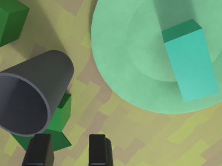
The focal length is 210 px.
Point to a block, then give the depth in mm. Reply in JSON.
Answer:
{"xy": [190, 60], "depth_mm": 214}

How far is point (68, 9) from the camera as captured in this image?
0.886 ft

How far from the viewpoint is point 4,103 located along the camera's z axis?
23.7cm

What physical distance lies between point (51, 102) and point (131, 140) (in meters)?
0.18

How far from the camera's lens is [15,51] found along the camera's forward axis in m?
0.31

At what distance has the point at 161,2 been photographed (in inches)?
9.74

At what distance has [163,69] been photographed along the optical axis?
28.0 cm

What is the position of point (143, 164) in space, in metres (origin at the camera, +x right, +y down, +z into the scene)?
(0.056, 0.145, 0.363)

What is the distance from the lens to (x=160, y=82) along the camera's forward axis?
0.29m

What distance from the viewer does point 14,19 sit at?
10.00 inches

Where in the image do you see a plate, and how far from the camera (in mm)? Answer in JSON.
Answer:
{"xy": [172, 1], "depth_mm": 245}

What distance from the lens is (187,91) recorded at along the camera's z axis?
0.750 feet

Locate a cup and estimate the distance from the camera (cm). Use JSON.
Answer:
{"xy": [22, 99], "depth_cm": 26.1}

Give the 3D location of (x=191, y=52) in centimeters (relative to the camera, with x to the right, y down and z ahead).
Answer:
(7.8, -2.9, 21.1)
